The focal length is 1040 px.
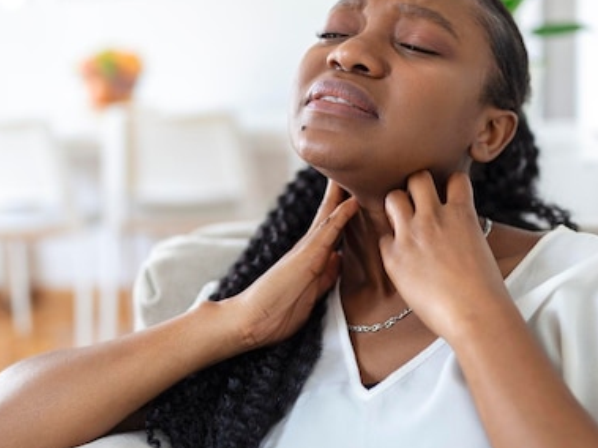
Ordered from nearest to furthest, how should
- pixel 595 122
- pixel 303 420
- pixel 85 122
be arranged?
pixel 303 420 < pixel 595 122 < pixel 85 122

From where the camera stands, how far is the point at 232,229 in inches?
57.4

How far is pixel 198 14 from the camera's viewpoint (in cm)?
399

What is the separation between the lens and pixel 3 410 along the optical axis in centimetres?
107

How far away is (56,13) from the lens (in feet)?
13.3

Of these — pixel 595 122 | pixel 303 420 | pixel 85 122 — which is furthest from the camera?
pixel 85 122

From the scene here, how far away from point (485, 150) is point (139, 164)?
7.00 feet

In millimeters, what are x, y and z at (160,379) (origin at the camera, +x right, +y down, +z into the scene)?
(-140, 157, 1056)

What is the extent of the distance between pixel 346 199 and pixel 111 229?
220 centimetres

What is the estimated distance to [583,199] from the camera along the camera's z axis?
80.7 inches

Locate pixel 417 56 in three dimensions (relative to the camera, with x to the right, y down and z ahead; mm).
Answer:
(114, -162, 996)

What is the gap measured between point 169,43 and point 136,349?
3083mm

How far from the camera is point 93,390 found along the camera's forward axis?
105 centimetres

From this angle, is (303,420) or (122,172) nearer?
(303,420)

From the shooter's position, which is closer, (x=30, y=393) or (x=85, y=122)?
(x=30, y=393)

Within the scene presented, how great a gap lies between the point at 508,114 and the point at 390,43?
16 cm

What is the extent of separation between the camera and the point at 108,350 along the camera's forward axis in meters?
1.08

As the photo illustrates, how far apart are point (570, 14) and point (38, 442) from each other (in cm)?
313

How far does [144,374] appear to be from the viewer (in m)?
1.05

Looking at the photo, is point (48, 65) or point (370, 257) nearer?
point (370, 257)

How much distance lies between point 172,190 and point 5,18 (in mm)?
1407

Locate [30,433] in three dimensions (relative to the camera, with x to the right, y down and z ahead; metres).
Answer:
(-0.27, 0.21, 1.06)

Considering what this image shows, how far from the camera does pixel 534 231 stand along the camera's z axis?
1.22 metres
